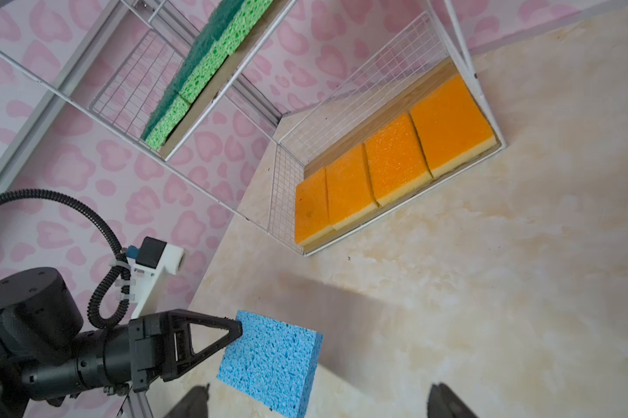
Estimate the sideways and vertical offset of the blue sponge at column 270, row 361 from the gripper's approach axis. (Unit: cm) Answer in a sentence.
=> To line the gripper up with the blue sponge at column 270, row 361 in its own frame, it should move 4.4 cm left and 15.6 cm down.
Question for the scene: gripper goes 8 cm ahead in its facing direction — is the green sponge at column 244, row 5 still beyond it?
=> yes
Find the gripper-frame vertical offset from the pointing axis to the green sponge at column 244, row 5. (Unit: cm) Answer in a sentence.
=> For the arm to point straight at the green sponge at column 244, row 5, its up/down shift in gripper coordinates is 13.2 cm up.
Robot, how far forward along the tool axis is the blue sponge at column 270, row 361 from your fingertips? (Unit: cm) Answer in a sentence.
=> Along the gripper's pointing direction, the blue sponge at column 270, row 361 lies ahead of the fingertips by 15.3 cm.
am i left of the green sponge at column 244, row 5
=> no
